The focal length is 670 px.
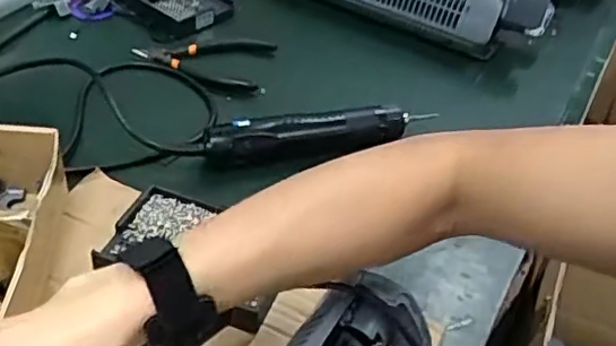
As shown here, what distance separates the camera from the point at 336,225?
1.146ft

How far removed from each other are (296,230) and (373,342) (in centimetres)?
11.9

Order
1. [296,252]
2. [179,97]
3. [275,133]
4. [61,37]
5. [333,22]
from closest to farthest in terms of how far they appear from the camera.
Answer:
[296,252] → [275,133] → [179,97] → [61,37] → [333,22]

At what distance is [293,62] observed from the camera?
775mm

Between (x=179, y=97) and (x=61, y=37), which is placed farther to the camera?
(x=61, y=37)

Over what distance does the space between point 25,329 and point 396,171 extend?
19.6 centimetres

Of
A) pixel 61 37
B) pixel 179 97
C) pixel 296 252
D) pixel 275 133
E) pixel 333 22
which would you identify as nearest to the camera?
pixel 296 252

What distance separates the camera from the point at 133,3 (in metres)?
0.803

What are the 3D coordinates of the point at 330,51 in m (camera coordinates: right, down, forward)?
(0.026, -0.142, 0.783)

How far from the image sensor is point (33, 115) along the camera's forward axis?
0.662m

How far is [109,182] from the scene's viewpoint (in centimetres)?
58.1

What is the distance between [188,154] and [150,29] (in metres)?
0.255

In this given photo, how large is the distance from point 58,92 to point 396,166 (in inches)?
16.15

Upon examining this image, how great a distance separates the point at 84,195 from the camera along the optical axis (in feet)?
1.865

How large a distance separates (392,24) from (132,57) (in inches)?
12.37

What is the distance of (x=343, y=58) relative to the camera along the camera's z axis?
0.781 m

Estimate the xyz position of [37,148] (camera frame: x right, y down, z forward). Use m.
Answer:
(-0.212, -0.019, 0.524)

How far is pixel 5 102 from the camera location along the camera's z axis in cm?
65.9

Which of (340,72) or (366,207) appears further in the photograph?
(340,72)

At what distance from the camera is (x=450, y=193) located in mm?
361

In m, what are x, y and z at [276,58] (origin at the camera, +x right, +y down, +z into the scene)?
(-0.036, -0.129, 0.753)

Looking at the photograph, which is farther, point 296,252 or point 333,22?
point 333,22

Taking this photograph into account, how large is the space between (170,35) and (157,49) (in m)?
0.038
